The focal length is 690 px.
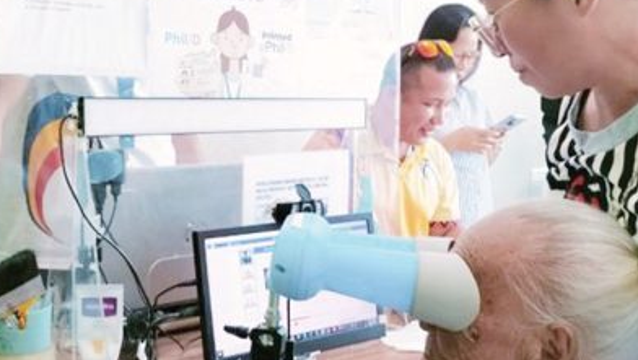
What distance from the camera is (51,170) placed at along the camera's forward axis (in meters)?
1.39

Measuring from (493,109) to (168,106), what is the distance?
1894 millimetres

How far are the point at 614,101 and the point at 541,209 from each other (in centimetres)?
26

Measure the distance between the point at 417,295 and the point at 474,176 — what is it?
184 cm

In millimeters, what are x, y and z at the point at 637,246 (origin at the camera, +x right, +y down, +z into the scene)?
(421, 88, 920)

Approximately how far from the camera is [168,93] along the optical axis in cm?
161

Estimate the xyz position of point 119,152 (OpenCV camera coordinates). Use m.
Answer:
(-0.43, -0.06, 1.49)

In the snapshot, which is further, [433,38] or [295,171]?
[433,38]

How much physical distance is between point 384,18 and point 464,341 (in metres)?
1.27

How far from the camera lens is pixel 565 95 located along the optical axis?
1.14m

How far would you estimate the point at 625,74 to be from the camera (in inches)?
40.5

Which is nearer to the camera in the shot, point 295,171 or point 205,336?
point 205,336

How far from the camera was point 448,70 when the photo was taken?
2230 millimetres

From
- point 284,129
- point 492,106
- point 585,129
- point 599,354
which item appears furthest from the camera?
point 492,106

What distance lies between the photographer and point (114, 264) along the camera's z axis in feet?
5.00

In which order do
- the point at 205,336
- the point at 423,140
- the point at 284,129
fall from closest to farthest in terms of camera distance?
the point at 205,336 < the point at 284,129 < the point at 423,140

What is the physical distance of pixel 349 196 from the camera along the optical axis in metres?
1.96

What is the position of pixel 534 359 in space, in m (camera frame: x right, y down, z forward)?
(0.29, 0.24, 0.93)

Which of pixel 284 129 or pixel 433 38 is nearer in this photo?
pixel 284 129

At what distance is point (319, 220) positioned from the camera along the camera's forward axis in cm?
91

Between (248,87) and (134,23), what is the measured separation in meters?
0.34

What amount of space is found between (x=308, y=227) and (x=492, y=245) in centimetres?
26

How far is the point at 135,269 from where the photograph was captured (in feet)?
5.16
